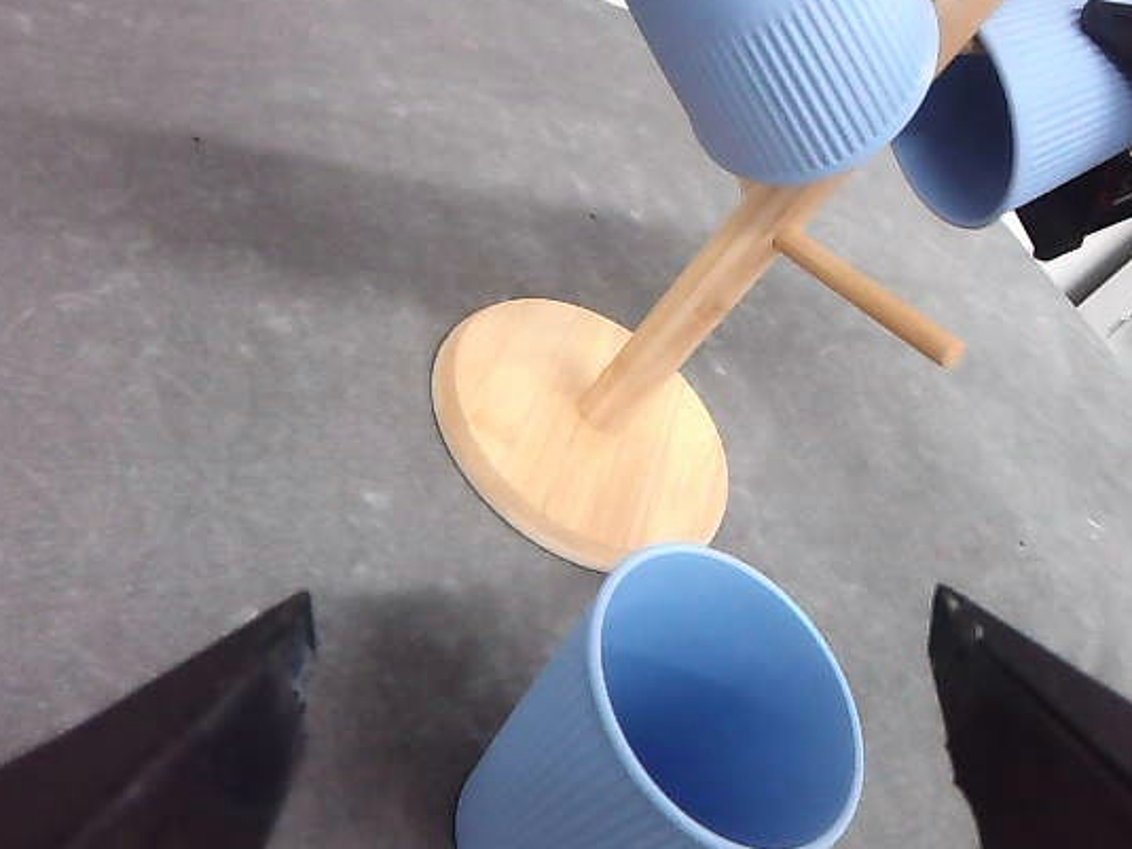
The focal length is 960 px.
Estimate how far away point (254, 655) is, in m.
0.106
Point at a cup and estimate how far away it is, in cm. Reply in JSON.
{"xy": [678, 756], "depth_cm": 30.8}
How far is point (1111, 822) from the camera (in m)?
0.086
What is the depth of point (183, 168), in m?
0.422
